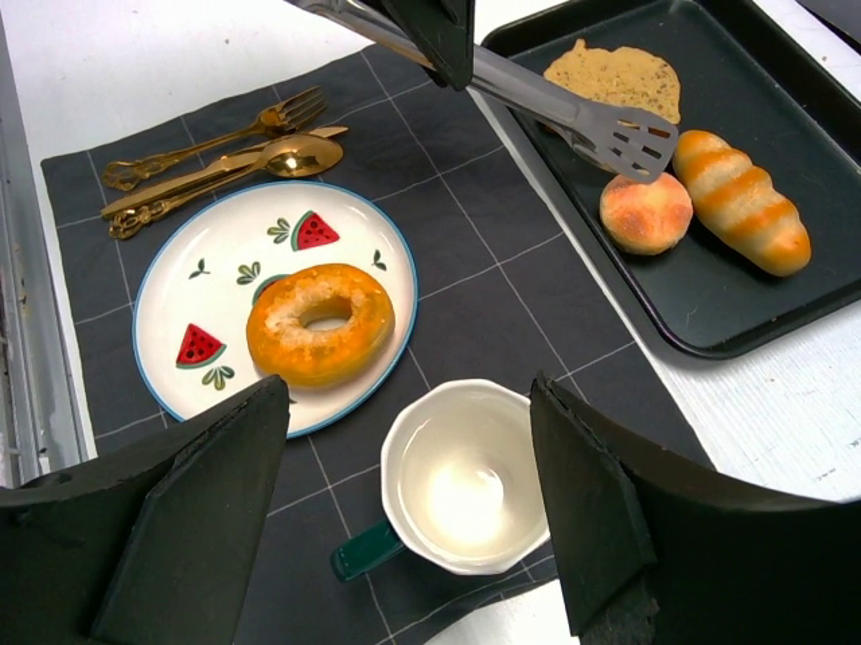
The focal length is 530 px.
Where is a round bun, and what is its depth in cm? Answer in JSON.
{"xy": [646, 215], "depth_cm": 36.4}
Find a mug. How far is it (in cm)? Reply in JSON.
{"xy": [464, 491], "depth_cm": 32.4}
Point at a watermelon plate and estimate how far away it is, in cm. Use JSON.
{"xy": [202, 289], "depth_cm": 39.7}
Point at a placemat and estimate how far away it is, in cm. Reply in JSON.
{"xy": [498, 255], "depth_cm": 39.7}
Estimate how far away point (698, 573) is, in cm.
6.0
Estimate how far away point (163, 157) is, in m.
0.453
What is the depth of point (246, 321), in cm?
38.5
